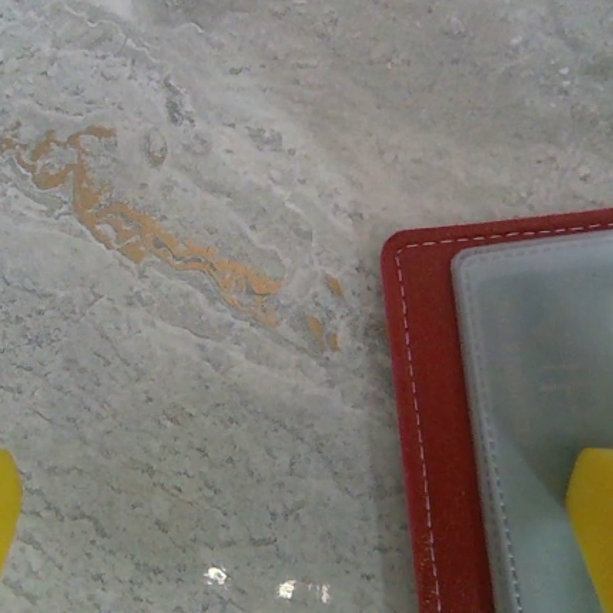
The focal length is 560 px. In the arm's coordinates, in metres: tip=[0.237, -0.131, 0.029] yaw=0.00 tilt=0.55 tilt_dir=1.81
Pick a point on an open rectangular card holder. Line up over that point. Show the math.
Open rectangular card holder: pixel (418, 399)
Where the gripper would land: (305, 457)
Gap right in the image: about 0.022 m
Gap up in the image: about 0.012 m
Image right, in the arm's axes = (cos(yaw), sin(yaw)) = (cos(0.00), sin(0.00)) = (1.000, 0.000)
Image up, in the arm's axes = (-sin(yaw), cos(yaw)) = (0.000, 1.000)
Move = gap right * image right + gap up * image up = 0.022 * (1.000, 0.000) + 0.012 * (0.000, 1.000) = (0.022, 0.012) m
Goal = tip + move = (0.237, -0.131) + (0.022, 0.012) = (0.259, -0.119) m
Distance to move = sqrt(0.022^2 + 0.012^2) = 0.025 m
Lined up before the move (within 0.02 m)? 0.025 >= 0.02, so no
